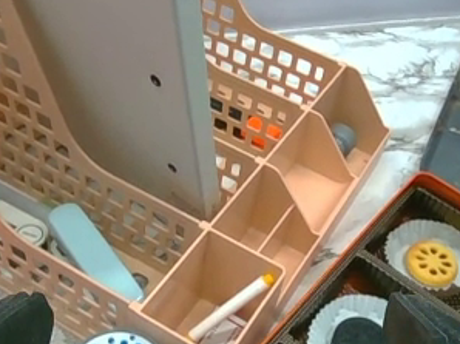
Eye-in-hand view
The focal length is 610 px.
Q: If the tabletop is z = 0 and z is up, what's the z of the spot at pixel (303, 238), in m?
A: 0.033
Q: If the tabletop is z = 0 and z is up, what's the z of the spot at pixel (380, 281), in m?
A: 0.035
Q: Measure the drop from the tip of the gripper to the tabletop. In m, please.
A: 0.285
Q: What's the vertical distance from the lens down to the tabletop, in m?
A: 0.413
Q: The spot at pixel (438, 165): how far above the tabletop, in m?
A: 0.000
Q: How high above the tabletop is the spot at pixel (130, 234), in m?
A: 0.029
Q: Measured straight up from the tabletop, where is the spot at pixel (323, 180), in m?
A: 0.025
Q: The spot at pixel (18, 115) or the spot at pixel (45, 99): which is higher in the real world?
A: spot at pixel (45, 99)
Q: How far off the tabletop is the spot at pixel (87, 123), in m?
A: 0.113
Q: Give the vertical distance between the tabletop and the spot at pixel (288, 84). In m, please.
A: 0.040
